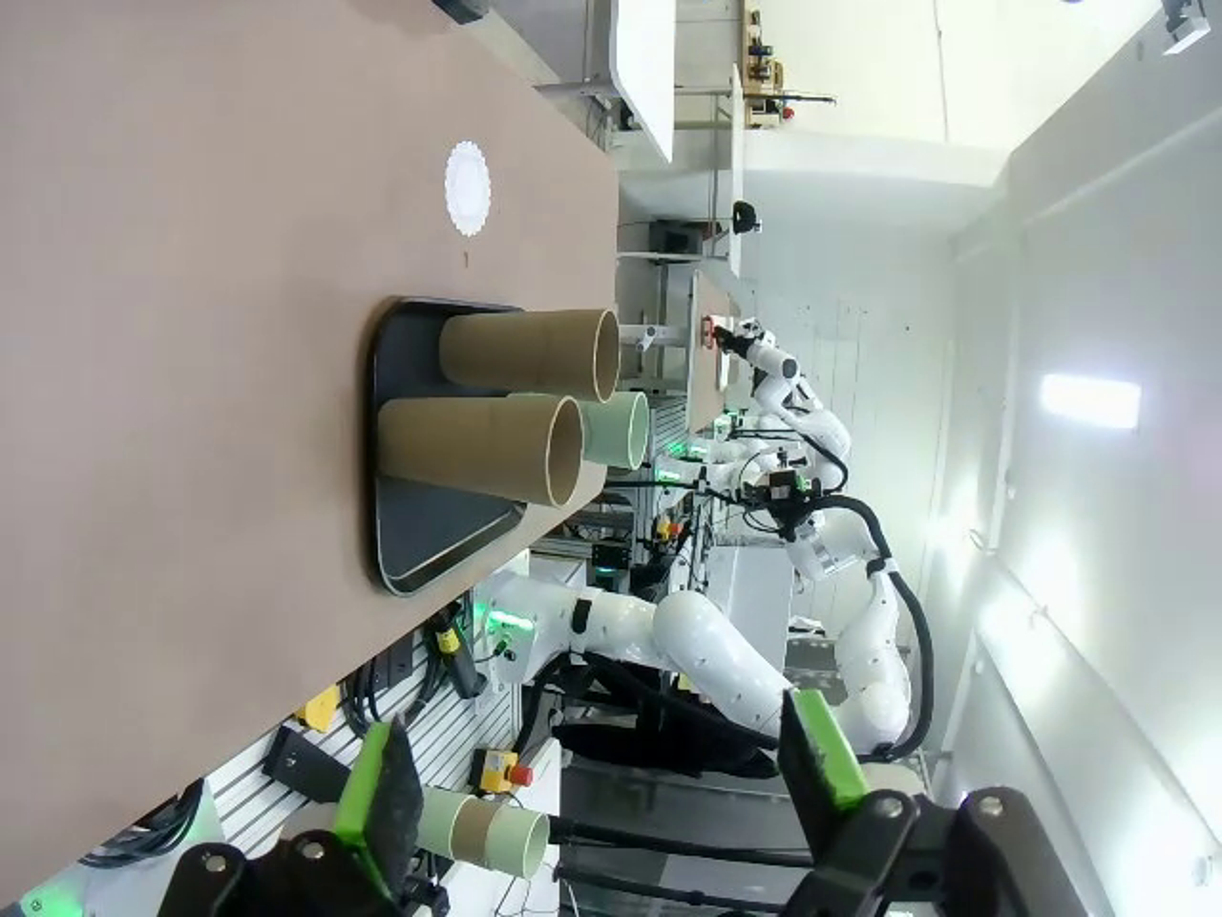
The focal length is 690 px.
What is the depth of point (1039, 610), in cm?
312.9
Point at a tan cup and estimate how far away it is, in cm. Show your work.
Pixel: (520, 352)
Endpoints: (440, 356), (619, 356)
Size in the image = 619 − 440 = 179 px
True size ≈ 17.0 cm
Depth = focal length × true size ÷ size in the image = 690 × 17.0 ÷ 179 = 65.5 cm
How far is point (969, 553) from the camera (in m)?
4.47
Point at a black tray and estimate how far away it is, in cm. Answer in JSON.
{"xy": [426, 530], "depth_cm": 64.3}
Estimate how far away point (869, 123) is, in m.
4.49
